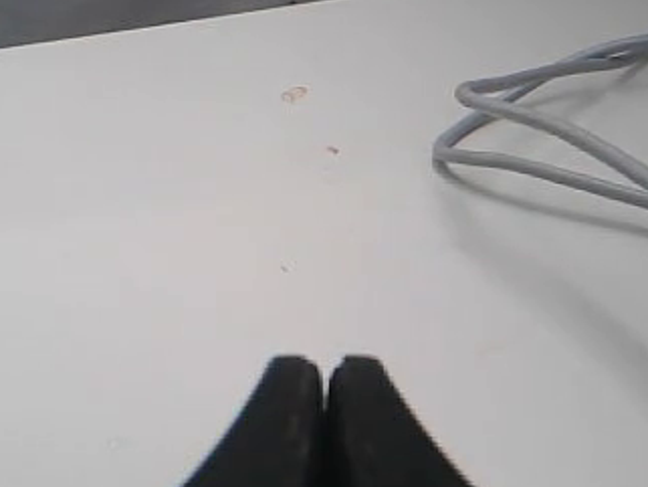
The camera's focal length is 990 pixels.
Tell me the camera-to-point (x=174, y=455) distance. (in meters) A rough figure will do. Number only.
0.36
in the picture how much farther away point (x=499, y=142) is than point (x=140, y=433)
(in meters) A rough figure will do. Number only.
0.13
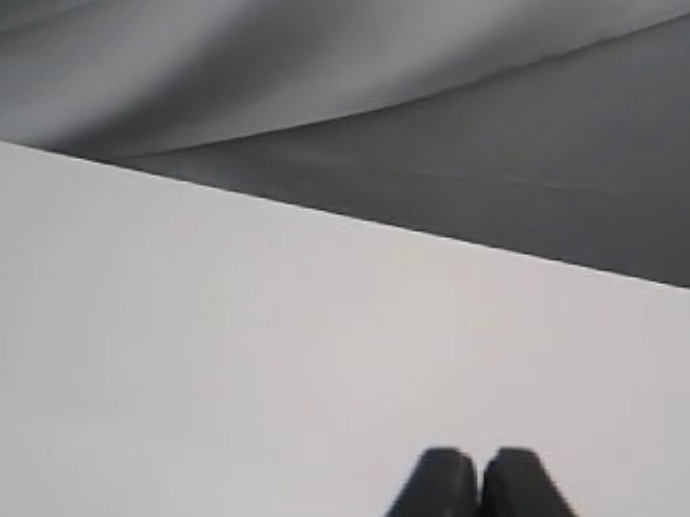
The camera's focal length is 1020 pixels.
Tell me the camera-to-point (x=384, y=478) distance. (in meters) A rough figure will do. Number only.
0.62
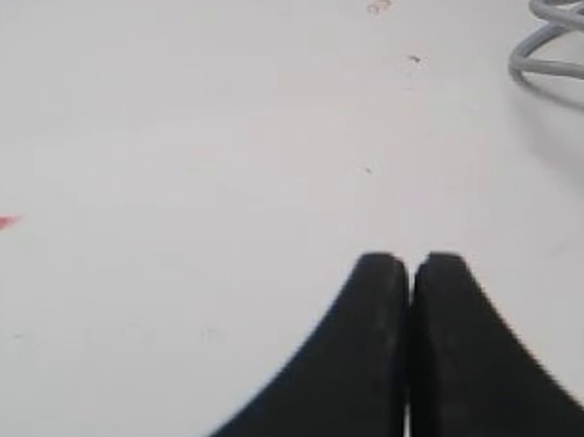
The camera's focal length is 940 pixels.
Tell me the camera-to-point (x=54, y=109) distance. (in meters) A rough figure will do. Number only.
0.53
